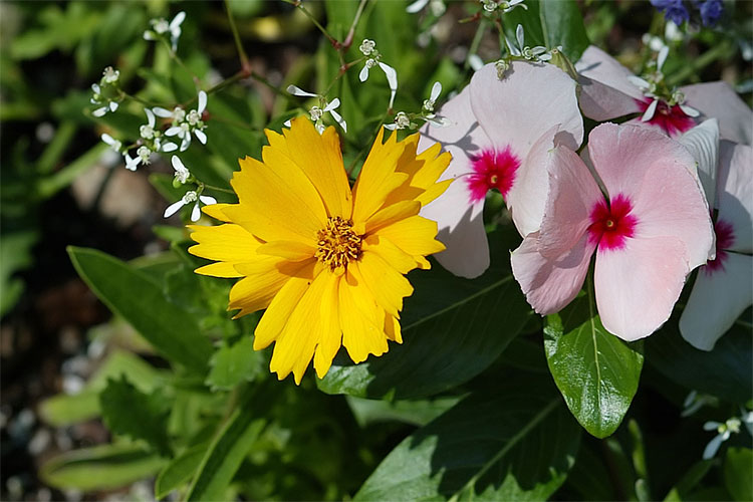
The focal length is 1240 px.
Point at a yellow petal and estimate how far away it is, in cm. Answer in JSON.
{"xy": [301, 330], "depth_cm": 24.2}
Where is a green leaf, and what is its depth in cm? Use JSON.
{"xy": [442, 333], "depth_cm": 27.6}
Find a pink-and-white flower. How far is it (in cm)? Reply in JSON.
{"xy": [618, 230], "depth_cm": 25.0}
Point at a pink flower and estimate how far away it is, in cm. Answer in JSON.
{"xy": [499, 154], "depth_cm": 25.9}
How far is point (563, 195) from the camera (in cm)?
23.6
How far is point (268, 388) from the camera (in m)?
0.320
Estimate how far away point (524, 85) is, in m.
0.250
